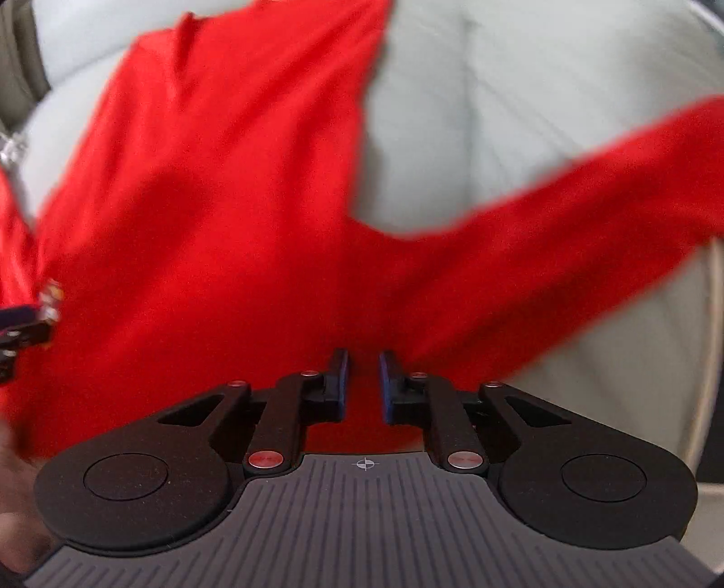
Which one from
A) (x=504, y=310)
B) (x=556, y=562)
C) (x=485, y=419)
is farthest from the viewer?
(x=504, y=310)

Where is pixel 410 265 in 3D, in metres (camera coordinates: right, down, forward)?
(0.020, -0.019, 0.173)

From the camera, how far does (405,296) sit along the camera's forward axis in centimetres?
17.2

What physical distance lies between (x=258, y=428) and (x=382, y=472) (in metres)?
0.030

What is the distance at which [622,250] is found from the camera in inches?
6.13

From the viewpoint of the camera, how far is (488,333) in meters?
0.158

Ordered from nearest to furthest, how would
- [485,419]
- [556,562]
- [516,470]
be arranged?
1. [556,562]
2. [516,470]
3. [485,419]

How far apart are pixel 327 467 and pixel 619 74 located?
28.6 centimetres

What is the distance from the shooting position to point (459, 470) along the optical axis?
2.20 inches

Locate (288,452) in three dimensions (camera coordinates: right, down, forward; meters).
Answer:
(-0.016, 0.030, 0.061)

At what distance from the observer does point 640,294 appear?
152mm

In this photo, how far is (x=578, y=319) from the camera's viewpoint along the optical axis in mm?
160

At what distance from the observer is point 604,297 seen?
0.520ft

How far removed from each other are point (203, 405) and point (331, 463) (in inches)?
1.65

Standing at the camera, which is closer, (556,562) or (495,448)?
(556,562)

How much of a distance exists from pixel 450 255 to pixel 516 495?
5.42 inches

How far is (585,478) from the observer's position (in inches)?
1.90

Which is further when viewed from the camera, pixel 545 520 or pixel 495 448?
pixel 495 448

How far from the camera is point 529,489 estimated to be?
1.92 inches

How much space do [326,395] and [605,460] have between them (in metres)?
0.075

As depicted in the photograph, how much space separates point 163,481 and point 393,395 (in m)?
0.066

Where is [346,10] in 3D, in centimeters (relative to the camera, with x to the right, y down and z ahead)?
(-2.6, -31.4, 26.5)

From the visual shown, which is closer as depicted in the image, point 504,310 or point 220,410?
point 220,410
